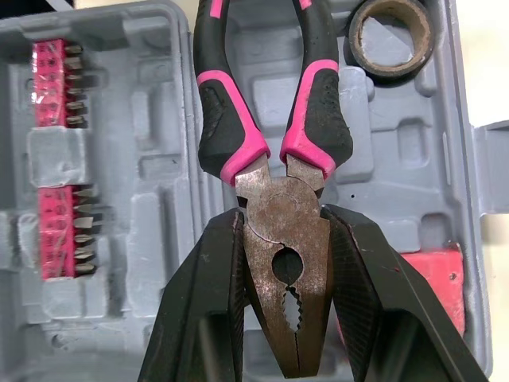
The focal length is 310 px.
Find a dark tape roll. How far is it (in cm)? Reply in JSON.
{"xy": [357, 36], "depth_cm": 15.3}
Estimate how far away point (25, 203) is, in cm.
16.7
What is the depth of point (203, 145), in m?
0.101
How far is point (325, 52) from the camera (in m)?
0.107
